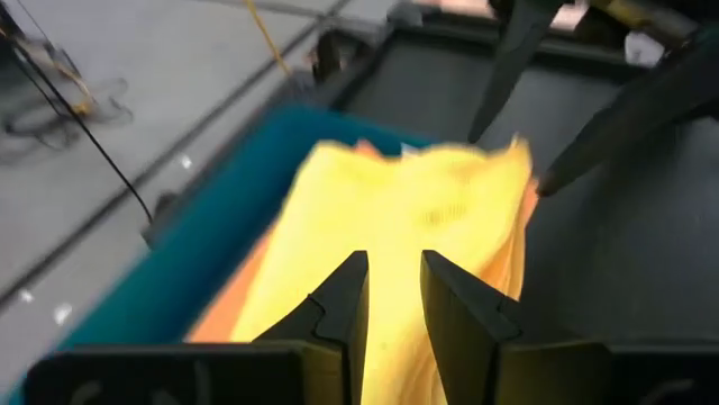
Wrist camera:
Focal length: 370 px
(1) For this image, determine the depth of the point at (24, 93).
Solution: around 204.5 centimeters
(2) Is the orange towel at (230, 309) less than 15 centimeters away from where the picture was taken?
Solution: no
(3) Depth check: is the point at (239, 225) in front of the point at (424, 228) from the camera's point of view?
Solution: no
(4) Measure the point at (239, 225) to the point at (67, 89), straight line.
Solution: around 248.1 centimeters
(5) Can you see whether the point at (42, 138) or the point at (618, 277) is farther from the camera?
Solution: the point at (42, 138)
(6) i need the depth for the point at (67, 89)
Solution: around 205.7 centimeters
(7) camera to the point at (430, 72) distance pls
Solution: around 44.5 centimeters
